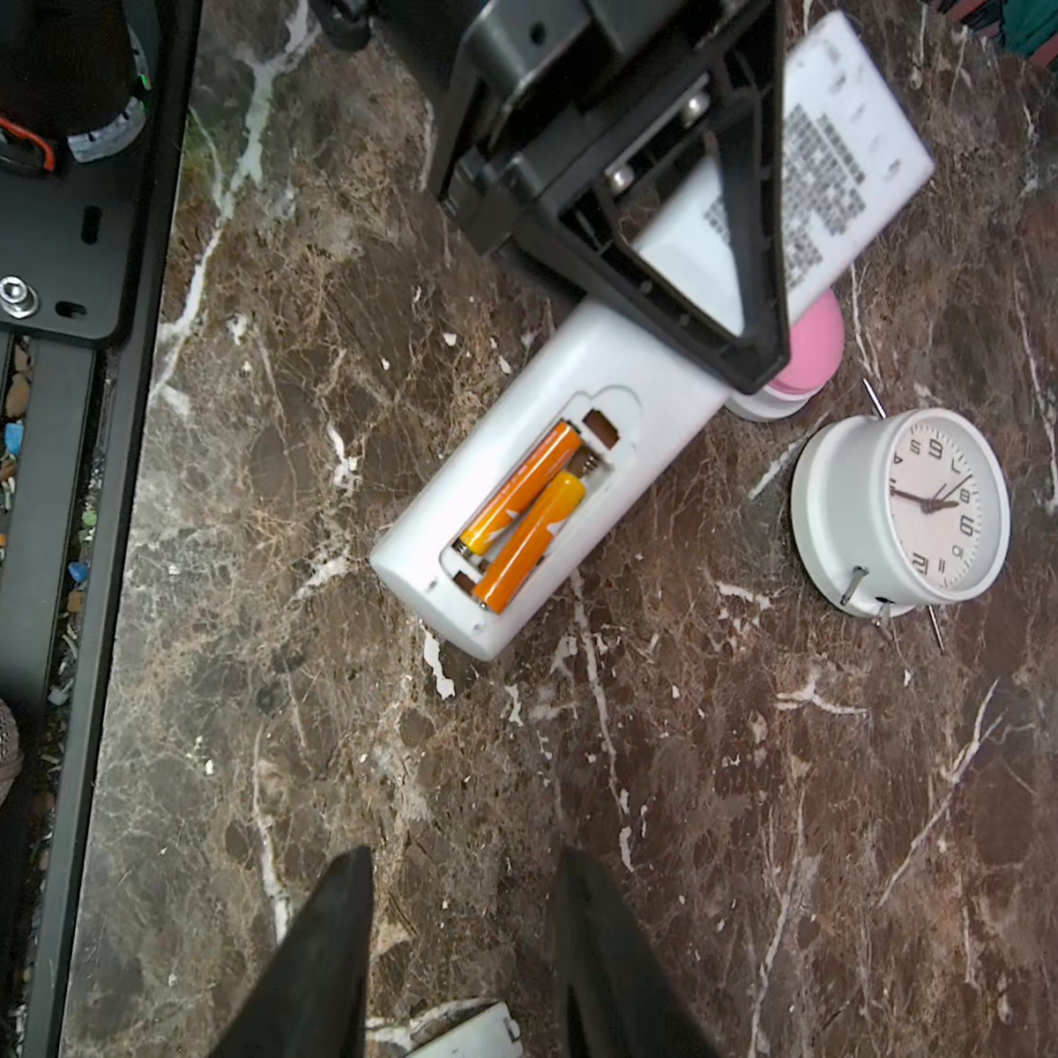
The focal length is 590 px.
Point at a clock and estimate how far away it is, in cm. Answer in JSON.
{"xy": [898, 497], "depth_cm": 32.7}
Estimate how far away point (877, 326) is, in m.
0.395
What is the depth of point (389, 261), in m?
0.292
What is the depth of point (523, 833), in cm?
28.9
